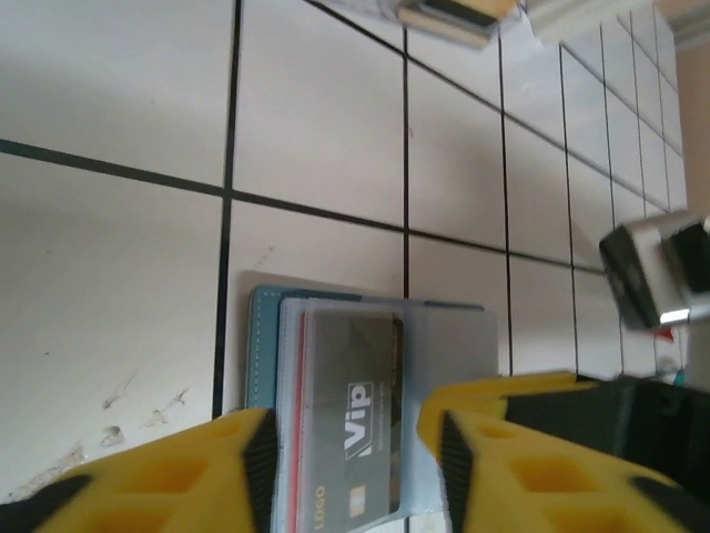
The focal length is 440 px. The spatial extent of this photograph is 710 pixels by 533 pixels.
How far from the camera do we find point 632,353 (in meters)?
0.431

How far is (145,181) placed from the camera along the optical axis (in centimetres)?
14.9

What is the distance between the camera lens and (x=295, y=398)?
0.534 feet

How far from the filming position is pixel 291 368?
0.163 meters

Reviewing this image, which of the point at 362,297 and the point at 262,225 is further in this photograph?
the point at 362,297

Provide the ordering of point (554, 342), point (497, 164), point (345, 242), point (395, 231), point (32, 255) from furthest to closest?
point (554, 342) → point (497, 164) → point (395, 231) → point (345, 242) → point (32, 255)

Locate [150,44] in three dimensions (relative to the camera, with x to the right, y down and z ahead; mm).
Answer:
(-72, -79, 153)

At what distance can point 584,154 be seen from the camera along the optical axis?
0.397 metres

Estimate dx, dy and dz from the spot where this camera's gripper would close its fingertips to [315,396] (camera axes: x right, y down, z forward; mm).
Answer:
(-16, 15, 74)

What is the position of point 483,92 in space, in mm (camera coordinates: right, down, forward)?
(87, -118, 293)

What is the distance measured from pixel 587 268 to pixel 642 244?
242 mm

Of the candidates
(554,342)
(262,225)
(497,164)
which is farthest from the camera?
(554,342)

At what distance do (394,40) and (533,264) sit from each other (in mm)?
180

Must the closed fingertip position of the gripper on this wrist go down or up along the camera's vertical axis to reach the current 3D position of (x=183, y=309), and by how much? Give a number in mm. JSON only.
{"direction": "up", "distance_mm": 20}

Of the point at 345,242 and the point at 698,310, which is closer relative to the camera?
the point at 698,310

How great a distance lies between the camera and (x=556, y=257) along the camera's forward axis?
0.341 m

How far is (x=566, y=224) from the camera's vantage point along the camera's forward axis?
358 mm

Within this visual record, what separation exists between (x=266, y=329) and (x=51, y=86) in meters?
0.104

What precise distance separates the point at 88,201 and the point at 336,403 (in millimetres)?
114

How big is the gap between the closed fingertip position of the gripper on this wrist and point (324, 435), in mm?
82

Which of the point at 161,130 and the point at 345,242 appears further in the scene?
the point at 345,242

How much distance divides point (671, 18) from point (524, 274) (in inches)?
25.20

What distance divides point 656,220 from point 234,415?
154 millimetres

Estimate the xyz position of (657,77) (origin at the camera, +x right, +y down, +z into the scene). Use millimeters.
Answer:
(409, -257, 583)

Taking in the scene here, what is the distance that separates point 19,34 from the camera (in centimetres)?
12.9

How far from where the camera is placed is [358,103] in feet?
0.712

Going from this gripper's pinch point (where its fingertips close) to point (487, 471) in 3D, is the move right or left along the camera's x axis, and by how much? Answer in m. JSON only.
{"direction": "right", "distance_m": 0.019}
